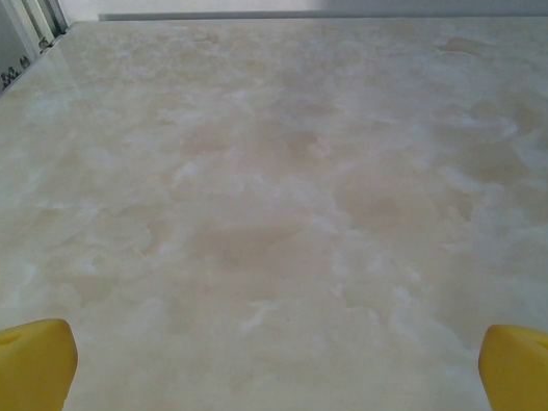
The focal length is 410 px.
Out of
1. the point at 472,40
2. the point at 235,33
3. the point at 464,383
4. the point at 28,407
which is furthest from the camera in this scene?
the point at 235,33

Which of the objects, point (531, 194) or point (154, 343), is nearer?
point (154, 343)

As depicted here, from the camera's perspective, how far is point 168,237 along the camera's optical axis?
8.35 inches

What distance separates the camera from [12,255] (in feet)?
0.69

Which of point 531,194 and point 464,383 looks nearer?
point 464,383

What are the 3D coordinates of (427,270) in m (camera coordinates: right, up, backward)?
(0.071, -0.030, -0.190)

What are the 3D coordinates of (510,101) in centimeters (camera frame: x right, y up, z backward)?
(16.0, 7.1, -27.4)

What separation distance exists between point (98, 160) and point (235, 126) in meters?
0.09

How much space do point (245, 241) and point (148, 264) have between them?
4.9 cm

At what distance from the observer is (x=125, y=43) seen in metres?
0.37

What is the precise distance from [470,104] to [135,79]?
25.2cm

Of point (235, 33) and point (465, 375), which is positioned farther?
point (235, 33)

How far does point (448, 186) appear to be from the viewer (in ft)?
0.73

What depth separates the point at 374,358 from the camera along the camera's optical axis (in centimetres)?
16.4

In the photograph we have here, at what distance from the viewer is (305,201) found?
223 millimetres

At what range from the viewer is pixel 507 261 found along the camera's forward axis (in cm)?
19.0

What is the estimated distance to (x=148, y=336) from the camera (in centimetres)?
17.5

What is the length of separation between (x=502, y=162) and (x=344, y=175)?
3.62 inches

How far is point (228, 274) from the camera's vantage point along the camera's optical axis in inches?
7.67

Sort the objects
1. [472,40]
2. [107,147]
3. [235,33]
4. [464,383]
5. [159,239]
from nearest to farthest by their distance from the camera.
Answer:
[464,383], [159,239], [107,147], [472,40], [235,33]

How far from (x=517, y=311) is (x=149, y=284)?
16.3 centimetres

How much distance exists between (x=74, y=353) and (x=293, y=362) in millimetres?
92

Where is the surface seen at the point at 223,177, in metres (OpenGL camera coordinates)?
(-0.030, 0.017, -0.241)
